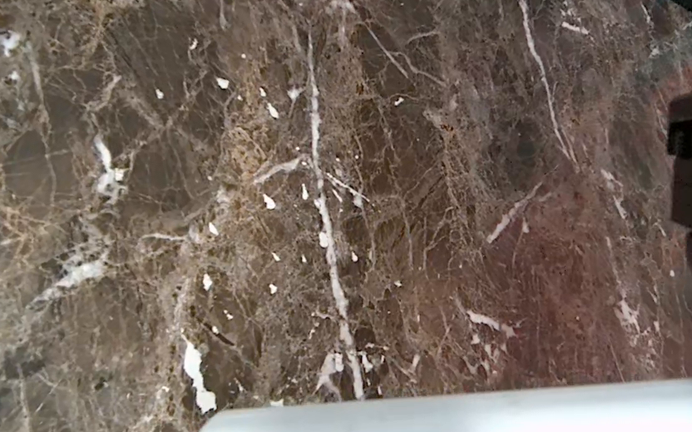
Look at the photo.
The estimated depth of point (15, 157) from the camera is 0.258 meters.
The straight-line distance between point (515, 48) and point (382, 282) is 0.256 meters.
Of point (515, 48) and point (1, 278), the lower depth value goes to point (1, 278).
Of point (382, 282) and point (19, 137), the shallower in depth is point (19, 137).
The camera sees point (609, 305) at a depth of 0.417 meters.
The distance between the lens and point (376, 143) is 0.360 meters.
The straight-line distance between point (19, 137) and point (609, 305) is 0.394 meters.
